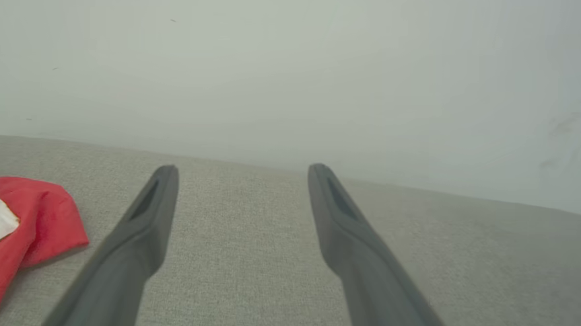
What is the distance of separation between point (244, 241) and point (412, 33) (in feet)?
1.658

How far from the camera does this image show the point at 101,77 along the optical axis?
56.5cm

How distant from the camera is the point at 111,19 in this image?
0.523 m

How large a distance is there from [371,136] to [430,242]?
0.342m

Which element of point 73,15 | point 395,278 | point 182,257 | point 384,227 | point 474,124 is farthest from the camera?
point 474,124

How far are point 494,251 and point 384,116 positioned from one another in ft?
1.135

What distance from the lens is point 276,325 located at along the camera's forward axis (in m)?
0.249

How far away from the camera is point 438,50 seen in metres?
0.635

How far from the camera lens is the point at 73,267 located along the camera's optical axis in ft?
0.804

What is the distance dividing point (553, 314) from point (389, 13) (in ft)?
1.614

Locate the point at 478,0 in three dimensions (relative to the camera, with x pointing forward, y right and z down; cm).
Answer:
(60.4, 33.6, -29.3)

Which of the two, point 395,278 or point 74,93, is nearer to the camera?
point 395,278

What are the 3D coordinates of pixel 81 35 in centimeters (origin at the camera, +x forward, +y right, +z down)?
(52.7, -36.3, -22.4)

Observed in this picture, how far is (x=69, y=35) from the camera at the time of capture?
0.523m

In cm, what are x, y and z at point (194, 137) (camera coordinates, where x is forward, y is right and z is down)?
(64.6, -19.2, -5.3)

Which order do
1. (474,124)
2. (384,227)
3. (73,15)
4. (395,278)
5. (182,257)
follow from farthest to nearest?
(474,124) → (73,15) → (384,227) → (182,257) → (395,278)

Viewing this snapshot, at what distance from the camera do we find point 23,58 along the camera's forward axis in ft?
1.731

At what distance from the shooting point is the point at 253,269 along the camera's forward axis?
11.44 inches

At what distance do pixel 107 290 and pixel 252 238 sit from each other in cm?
26.9

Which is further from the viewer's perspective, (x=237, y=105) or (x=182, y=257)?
(x=237, y=105)

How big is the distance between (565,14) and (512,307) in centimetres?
60.7

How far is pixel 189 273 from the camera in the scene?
0.271 metres

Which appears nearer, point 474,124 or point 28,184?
point 28,184
